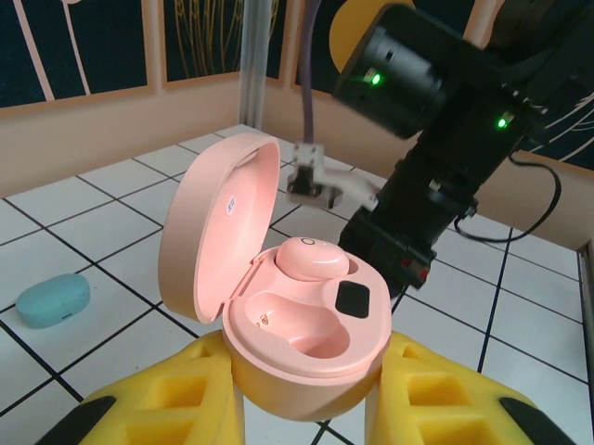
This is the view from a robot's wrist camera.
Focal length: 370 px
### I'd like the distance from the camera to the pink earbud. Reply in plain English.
The z-distance from the camera to the pink earbud is 10.3 centimetres.

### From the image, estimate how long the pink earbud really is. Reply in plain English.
The length of the pink earbud is about 2.1 centimetres.

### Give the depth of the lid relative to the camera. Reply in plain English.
In this image, the depth of the lid is roughly 10.9 centimetres.

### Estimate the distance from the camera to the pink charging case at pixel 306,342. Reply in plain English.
The pink charging case at pixel 306,342 appears at a camera distance of 8.7 centimetres.

